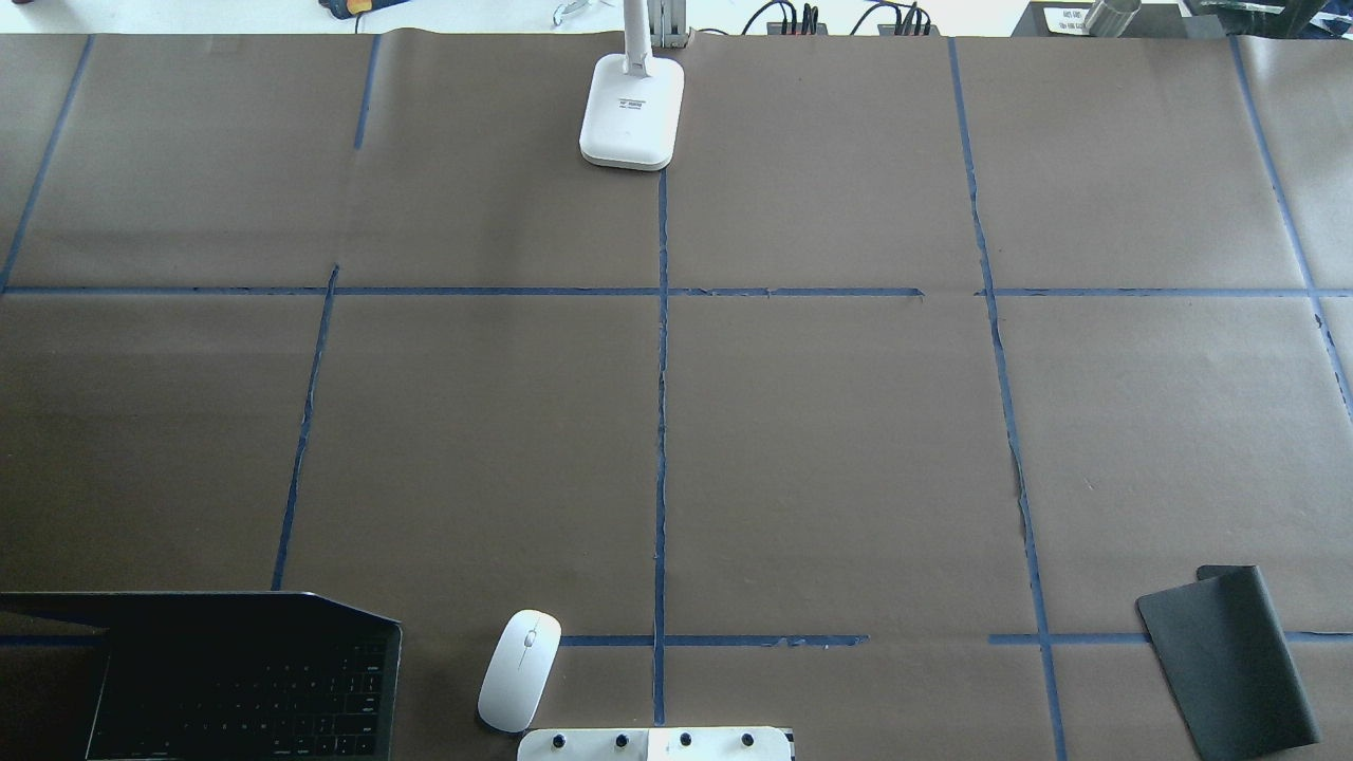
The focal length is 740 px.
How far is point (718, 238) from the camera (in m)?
0.93
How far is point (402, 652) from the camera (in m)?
0.75
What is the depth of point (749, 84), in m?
1.02
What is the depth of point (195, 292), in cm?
89.0
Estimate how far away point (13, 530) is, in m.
0.79
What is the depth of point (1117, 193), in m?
0.95
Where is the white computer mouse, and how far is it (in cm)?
(526, 648), 73.2 cm
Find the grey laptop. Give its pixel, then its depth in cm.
(189, 675), 73.1 cm
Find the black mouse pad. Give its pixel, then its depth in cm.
(1224, 656), 75.8 cm
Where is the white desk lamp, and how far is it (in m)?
(630, 121), 0.963 m
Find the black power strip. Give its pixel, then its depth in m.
(912, 26), 1.122 m
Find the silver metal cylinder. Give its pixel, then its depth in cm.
(1109, 18), 107.6 cm
